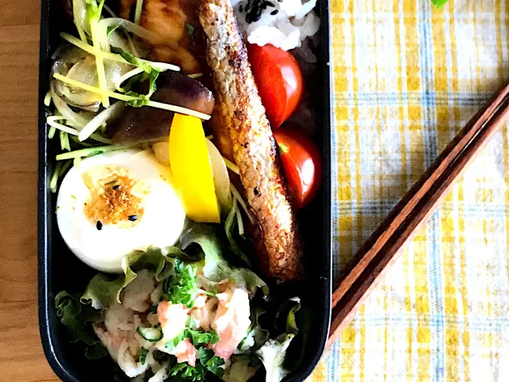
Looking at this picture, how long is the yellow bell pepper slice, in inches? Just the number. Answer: 1.5
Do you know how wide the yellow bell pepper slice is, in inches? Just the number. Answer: 0.5
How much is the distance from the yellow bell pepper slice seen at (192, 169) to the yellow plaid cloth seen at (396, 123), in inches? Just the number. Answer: 3.5
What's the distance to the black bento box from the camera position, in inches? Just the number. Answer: 14.4
